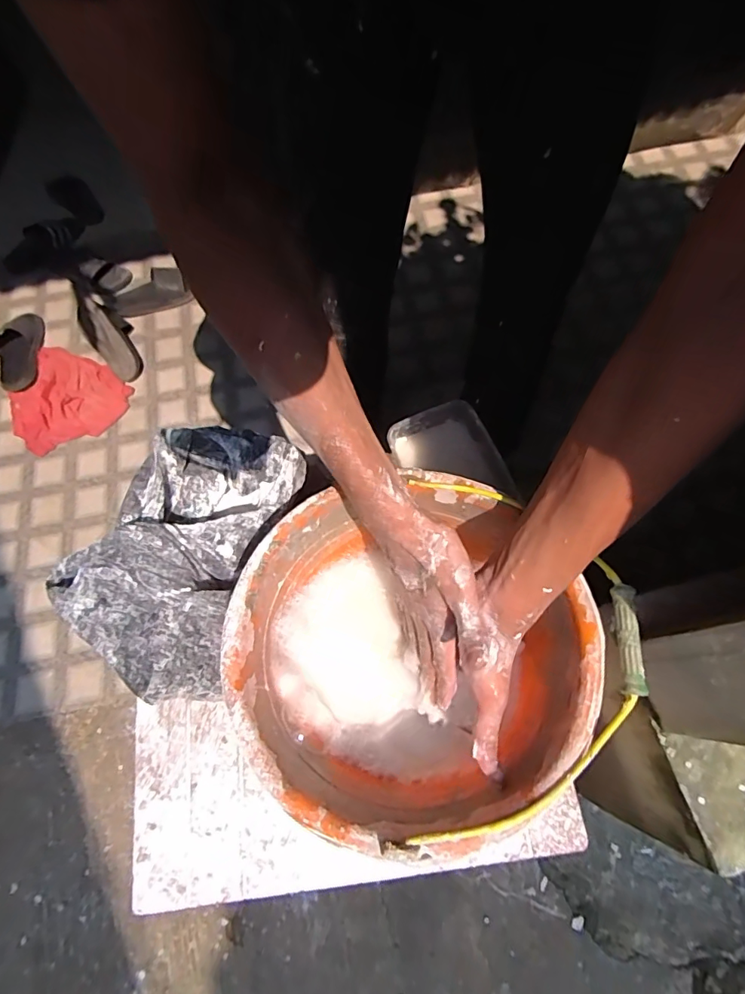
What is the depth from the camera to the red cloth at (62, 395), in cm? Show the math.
Opposite edges: (106, 365), (30, 452)
True size across the line of sight: about 28.8 cm
Size in the image = sqrt((106 - 30)^2 + (452 - 365)^2) = 116 px
Focal length: about 470 px
Distance = focal length * true size / size in the image = 470 * 28.8 / 116 = 116.7 cm
